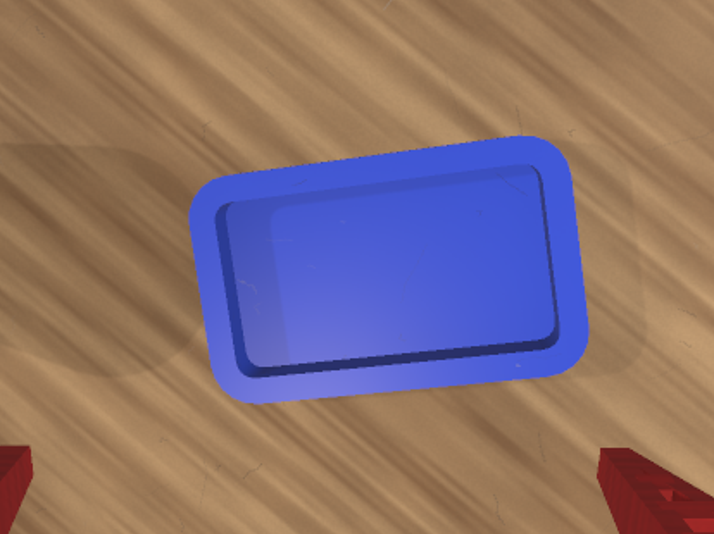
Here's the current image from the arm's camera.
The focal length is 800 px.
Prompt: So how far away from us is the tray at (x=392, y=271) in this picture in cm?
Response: 23.0 centimetres.

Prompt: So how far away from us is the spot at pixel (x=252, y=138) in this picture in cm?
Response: 23.2 centimetres.

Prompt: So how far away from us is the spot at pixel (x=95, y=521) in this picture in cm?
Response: 25.7 centimetres.

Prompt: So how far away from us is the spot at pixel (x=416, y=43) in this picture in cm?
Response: 22.3 centimetres.

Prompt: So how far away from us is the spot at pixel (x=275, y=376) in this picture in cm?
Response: 22.8 centimetres.

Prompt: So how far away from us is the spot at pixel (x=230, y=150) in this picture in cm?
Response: 23.4 centimetres.

